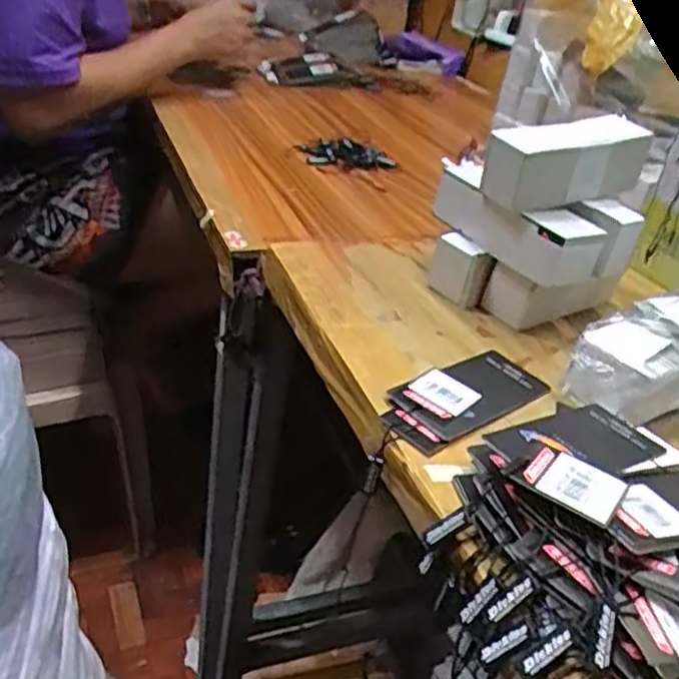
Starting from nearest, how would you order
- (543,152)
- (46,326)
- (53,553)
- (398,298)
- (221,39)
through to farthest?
1. (543,152)
2. (398,298)
3. (53,553)
4. (221,39)
5. (46,326)

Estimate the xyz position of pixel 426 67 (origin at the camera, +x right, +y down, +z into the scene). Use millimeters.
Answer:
(165, -518, 1373)

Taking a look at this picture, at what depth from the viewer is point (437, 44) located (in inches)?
57.40

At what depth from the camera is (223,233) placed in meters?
0.630

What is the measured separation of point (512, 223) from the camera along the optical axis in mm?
501

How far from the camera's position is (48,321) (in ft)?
3.542

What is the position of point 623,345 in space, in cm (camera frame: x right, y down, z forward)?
(17.6, 0.3, 44.6)

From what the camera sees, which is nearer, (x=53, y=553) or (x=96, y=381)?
(x=53, y=553)

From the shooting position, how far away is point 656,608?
30.4 cm

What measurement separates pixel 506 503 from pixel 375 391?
0.370ft

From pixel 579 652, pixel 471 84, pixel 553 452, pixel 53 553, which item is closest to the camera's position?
pixel 579 652

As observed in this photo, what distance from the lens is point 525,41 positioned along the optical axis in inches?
35.65

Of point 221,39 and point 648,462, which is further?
point 221,39

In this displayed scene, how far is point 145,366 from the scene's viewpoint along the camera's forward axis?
4.005ft

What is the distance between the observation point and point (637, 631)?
291 mm

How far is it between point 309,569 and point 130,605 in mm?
412

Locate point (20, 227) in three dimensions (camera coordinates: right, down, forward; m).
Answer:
(-0.429, -0.150, 0.967)

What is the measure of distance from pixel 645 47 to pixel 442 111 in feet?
1.792

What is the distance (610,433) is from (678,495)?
0.165 feet

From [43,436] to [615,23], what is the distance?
990 mm

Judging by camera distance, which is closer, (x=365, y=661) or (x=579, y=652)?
(x=579, y=652)

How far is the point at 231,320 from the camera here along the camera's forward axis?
622 mm

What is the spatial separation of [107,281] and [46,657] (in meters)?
0.605
